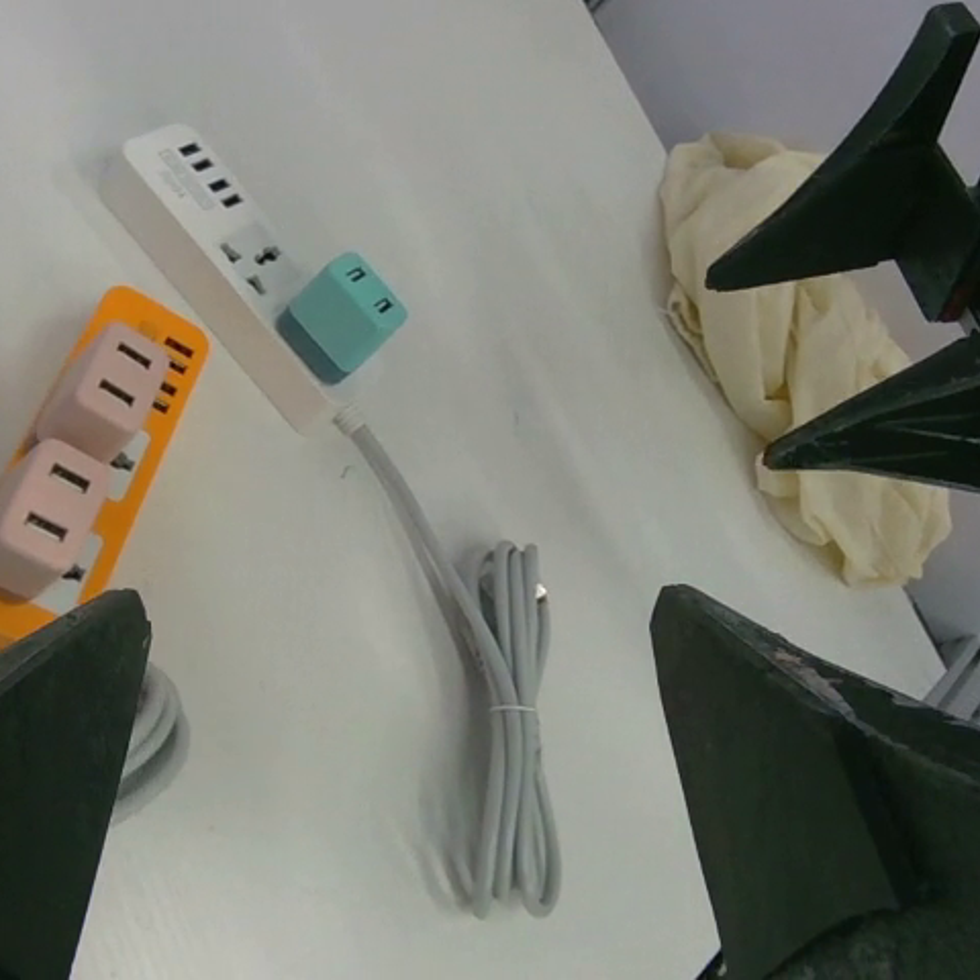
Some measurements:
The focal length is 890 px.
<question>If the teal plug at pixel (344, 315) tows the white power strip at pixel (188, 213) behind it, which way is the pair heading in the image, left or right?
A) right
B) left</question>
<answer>A</answer>
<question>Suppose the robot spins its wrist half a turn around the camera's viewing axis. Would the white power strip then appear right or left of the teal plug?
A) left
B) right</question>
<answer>B</answer>
